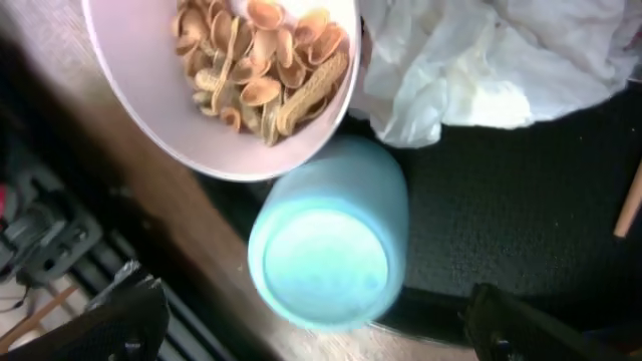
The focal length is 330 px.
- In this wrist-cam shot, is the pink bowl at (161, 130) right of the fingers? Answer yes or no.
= No.
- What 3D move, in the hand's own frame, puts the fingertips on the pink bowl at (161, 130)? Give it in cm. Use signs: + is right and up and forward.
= (-7.6, 2.8, 7.9)
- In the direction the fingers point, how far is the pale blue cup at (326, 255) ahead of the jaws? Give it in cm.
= 2.0
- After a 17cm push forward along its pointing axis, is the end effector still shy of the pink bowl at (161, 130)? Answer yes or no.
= No.
